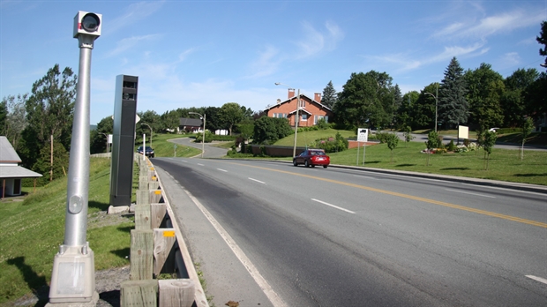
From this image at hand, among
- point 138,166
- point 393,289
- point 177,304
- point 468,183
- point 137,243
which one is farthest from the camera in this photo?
point 138,166

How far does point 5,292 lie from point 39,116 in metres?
81.9

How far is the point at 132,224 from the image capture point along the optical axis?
9.70 meters

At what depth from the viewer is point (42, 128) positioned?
78.8 m

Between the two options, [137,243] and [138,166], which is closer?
[137,243]

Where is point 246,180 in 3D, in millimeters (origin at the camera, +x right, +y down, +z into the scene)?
(-1262, 1262, 20922)

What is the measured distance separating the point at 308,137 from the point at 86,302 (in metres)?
70.6

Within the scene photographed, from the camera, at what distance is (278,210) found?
1205 centimetres

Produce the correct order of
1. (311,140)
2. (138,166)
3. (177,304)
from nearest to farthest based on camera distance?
(177,304) → (138,166) → (311,140)

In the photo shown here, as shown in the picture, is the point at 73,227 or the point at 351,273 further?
the point at 351,273

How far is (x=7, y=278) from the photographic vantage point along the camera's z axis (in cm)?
735

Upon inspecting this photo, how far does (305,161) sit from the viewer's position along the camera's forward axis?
114 ft

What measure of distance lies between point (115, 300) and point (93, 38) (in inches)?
124

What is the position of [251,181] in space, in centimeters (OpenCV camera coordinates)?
(-99, 127, 2041)

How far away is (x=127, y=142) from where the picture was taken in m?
11.7

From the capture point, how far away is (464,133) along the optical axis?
41.8 meters

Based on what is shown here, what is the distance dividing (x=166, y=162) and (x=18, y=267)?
32261 millimetres

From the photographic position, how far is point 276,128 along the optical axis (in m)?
77.3

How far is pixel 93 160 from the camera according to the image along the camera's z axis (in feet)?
195

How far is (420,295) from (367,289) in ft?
2.10

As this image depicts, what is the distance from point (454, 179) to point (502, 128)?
58.7 m

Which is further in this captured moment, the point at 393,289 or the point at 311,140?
the point at 311,140

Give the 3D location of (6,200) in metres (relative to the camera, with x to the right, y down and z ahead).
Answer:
(-25.75, 4.55, 43.06)
